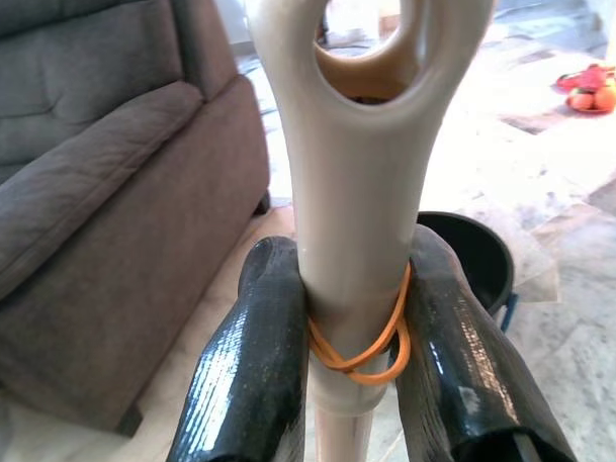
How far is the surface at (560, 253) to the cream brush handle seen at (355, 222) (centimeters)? ~112.8 centimeters.
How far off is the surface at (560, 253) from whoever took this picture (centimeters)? ~100.5 centimeters.
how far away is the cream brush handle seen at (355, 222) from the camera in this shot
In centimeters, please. ~6.3 centimeters.
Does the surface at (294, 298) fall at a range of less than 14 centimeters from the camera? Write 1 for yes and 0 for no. 1
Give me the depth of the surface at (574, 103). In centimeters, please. ~143.3 centimeters.
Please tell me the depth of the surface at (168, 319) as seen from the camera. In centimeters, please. ~94.3 centimeters.
